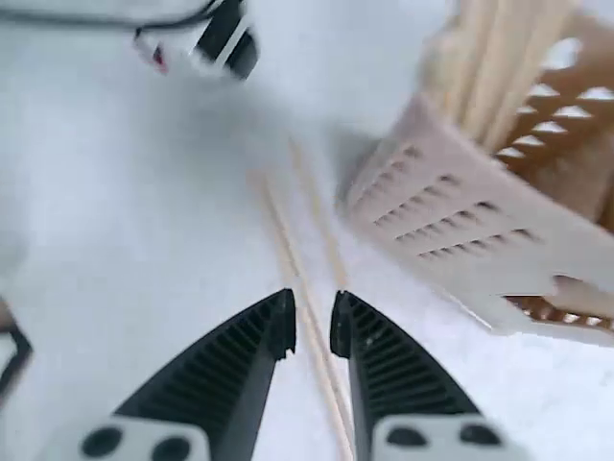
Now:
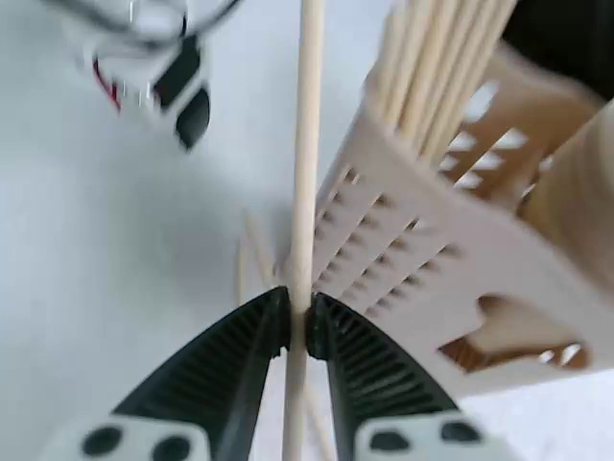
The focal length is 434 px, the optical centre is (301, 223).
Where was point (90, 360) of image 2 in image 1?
[163, 292]
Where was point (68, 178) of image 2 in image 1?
[124, 120]
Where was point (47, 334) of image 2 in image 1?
[125, 270]
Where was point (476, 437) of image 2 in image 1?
on the gripper
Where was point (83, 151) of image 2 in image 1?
[135, 90]
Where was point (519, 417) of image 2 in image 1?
[564, 345]
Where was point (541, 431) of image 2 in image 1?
[585, 359]
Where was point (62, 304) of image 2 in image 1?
[135, 243]
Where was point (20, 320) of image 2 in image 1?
[101, 258]
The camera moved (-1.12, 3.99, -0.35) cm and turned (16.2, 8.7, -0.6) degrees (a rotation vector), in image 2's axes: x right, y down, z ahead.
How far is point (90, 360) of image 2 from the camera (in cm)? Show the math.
Same point in image 1: (163, 292)
Lens distortion: small
Without the rotation = (163, 292) rotated by (-16.2, -8.7, 0.6) degrees = (67, 435)
Shift in y = 435 - 360 = 75 px
Pixels from centre = 435 - 223 = 212 px
Depth = (focal length * move down - pixels from centre * move ahead) / shift = (434 * 3.99 - 212 * (-0.35)) / 75 = (1731.66 - (-74.2)) / 75 = 1805.86 / 75 = 24.1 cm
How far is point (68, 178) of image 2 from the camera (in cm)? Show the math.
Same point in image 1: (124, 120)
Lens distortion: small
Without the rotation = (124, 120) rotated by (-16.2, -8.7, 0.6) degrees = (48, 240)
Shift in y = 240 - 178 = 62 px
Pixels from centre = 240 - 223 = 17 px
Depth = (focal length * move down - pixels from centre * move ahead) / shift = (434 * 3.99 - 17 * (-0.35)) / 62 = (1731.66 - (-5.95)) / 62 = 1737.61 / 62 = 28.0 cm
